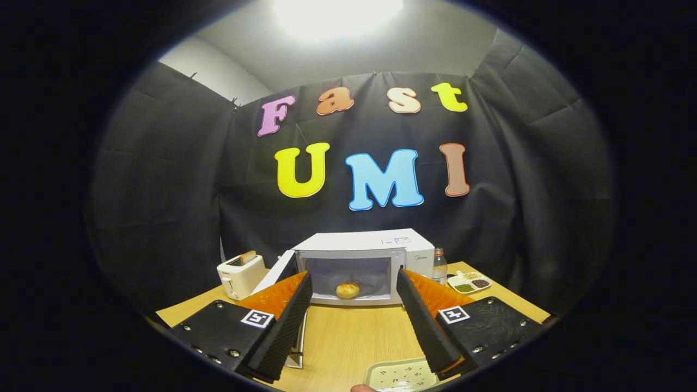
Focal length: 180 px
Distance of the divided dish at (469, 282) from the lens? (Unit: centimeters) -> about 49.6 centimeters
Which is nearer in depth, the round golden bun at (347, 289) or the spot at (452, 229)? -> the round golden bun at (347, 289)
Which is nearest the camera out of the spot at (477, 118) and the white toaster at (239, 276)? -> the white toaster at (239, 276)
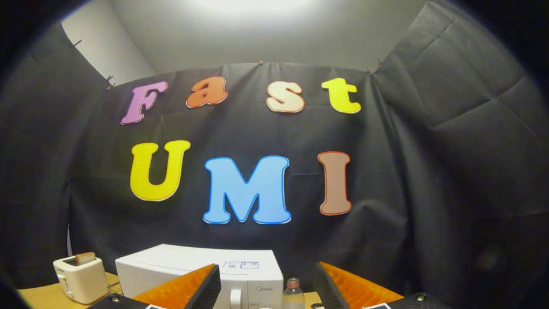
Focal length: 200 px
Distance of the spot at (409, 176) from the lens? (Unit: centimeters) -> about 67.4 centimeters
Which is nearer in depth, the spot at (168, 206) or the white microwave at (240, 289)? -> the white microwave at (240, 289)
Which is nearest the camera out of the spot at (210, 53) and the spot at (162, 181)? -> the spot at (162, 181)
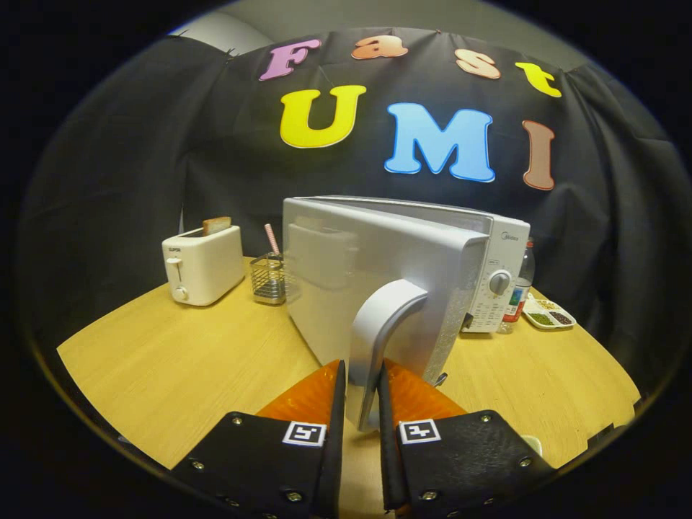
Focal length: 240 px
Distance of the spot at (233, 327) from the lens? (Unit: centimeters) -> about 39.1 centimeters
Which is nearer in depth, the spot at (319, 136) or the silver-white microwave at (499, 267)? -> the silver-white microwave at (499, 267)
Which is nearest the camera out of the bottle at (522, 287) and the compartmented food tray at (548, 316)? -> the bottle
